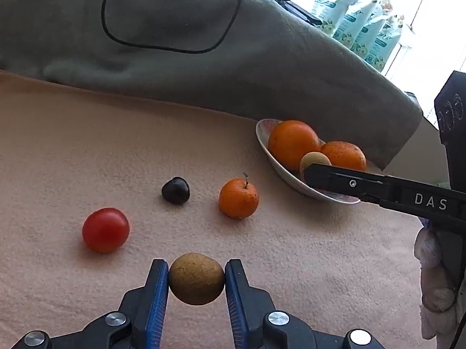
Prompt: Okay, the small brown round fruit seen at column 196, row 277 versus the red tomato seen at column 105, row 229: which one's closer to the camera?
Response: I'd say the small brown round fruit.

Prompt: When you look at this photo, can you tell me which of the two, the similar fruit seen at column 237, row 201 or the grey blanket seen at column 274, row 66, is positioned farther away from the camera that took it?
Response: The grey blanket is the more distant one.

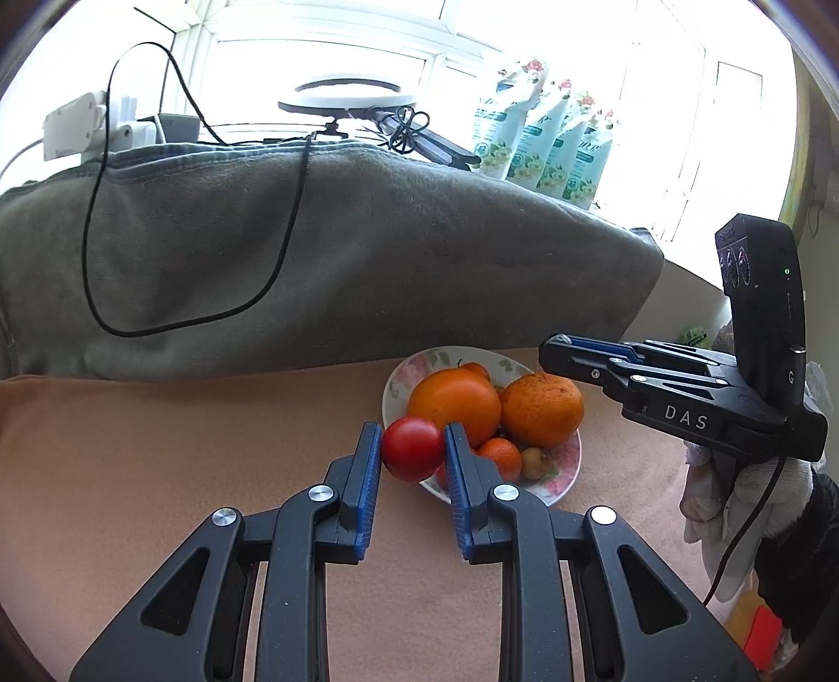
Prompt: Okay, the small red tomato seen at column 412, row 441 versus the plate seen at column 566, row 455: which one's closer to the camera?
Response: I'd say the small red tomato.

